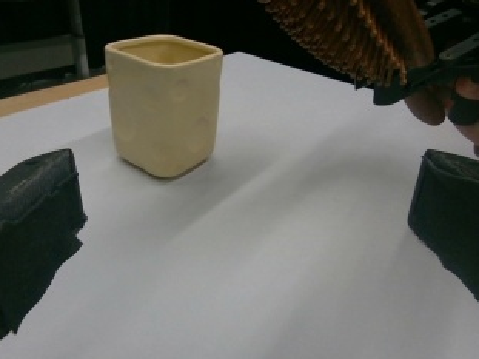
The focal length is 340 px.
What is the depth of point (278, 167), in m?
0.359
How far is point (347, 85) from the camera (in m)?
0.614
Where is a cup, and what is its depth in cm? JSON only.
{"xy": [164, 68], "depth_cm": 25.1}
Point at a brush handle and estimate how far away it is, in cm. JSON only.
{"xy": [467, 108], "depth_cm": 26.1}
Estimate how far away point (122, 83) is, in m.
0.278
